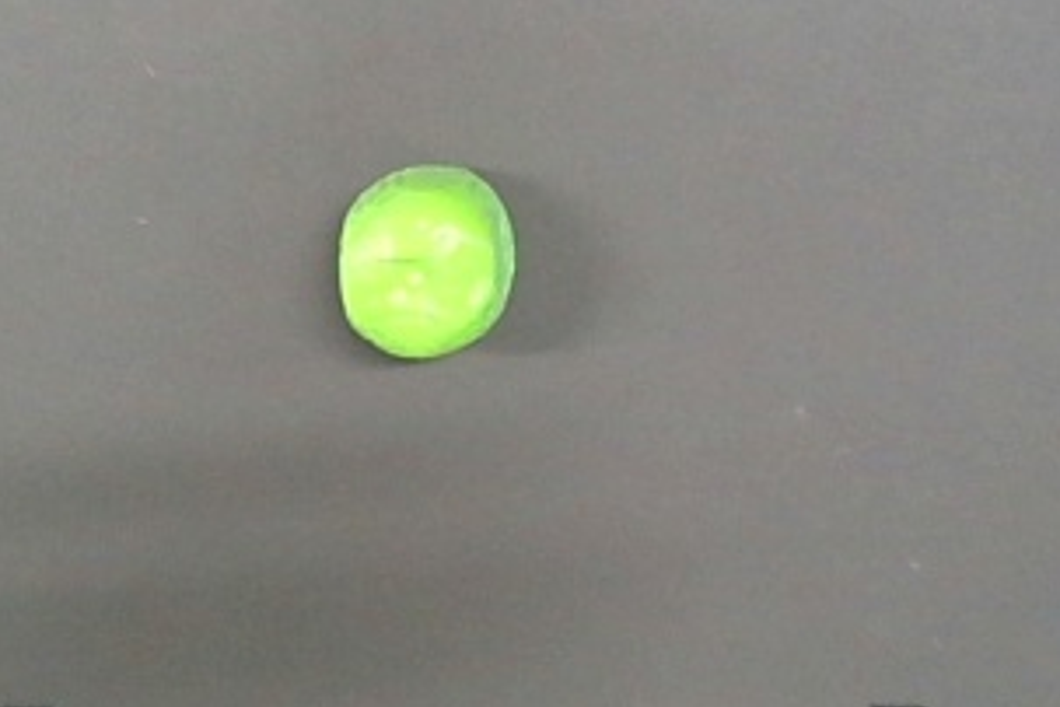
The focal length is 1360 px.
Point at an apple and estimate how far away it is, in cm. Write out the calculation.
Pixel: (432, 264)
Edges: (426, 166), (426, 358)
Size in the image = 358 - 166 = 192 px
Physical size ≈ 7.5 cm
Depth = focal length * physical size / size in the image = 1360 * 7.5 / 192 = 53.1 cm
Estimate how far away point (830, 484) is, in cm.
59.0
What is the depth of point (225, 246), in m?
0.581
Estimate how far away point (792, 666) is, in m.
0.604
